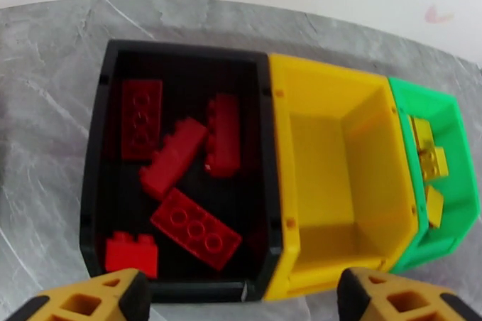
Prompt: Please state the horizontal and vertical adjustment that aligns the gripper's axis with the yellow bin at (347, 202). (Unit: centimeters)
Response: Right: 10 centimeters; down: 10 centimeters.

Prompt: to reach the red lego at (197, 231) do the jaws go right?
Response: No.

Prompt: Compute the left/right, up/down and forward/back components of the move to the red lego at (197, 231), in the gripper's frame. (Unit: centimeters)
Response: Left: 4 centimeters; down: 8 centimeters; forward: 10 centimeters.

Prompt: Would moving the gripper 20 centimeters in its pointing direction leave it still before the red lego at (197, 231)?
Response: No.

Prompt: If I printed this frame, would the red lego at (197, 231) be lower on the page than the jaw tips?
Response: No.

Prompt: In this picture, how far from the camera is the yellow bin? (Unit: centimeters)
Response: 28 centimeters.

